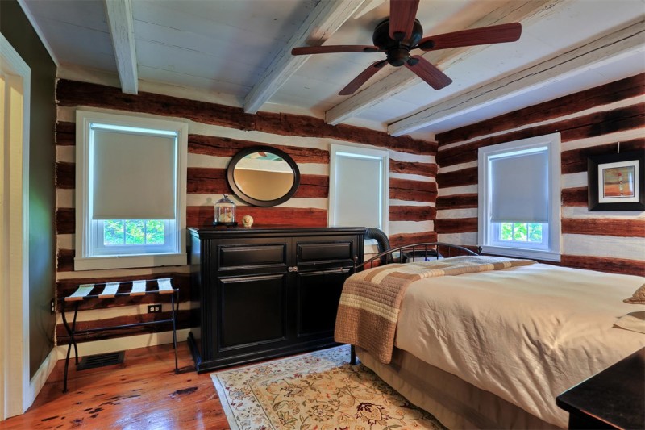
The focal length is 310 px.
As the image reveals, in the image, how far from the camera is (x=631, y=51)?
2.09 meters

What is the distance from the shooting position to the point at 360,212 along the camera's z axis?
398cm

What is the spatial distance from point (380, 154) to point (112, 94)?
118 inches

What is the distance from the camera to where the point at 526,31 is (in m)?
2.10

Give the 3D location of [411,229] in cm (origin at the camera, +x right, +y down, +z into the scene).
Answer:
(129, 21, 443)

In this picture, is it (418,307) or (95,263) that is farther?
(95,263)

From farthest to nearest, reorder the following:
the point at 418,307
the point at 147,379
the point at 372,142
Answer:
the point at 372,142, the point at 147,379, the point at 418,307

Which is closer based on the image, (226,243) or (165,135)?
(226,243)

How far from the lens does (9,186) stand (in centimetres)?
183

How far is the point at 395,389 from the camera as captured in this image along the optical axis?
2.10 m

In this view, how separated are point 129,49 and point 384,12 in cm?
171

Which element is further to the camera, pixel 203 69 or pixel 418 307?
pixel 203 69

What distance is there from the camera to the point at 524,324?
4.49ft

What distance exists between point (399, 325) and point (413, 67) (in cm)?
169

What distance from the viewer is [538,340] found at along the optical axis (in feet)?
4.25

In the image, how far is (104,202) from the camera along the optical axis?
271 cm

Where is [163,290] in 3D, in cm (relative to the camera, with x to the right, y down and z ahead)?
(-125, 60, 241)

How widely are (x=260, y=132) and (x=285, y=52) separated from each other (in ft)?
3.99

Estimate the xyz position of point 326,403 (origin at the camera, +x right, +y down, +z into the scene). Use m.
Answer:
(0.02, 1.24, 2.01)

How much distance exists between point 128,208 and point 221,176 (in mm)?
883

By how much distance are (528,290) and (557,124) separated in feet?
8.17

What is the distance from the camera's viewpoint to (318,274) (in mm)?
2863

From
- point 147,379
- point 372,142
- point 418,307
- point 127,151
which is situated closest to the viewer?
point 418,307
